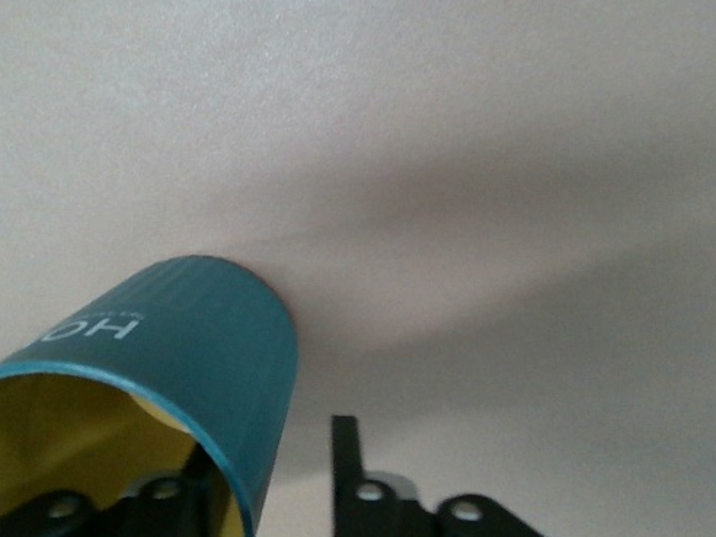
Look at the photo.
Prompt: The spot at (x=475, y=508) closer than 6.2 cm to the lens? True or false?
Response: false

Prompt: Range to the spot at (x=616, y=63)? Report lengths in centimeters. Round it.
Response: ~18 cm

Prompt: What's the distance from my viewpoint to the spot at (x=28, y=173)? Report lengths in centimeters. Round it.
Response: ~20 cm

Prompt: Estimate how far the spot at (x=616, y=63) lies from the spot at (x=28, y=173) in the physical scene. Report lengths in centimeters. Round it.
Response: ~21 cm

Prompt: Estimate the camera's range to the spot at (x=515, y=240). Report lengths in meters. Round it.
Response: ~0.20 m

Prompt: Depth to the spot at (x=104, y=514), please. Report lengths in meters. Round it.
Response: ~0.12 m

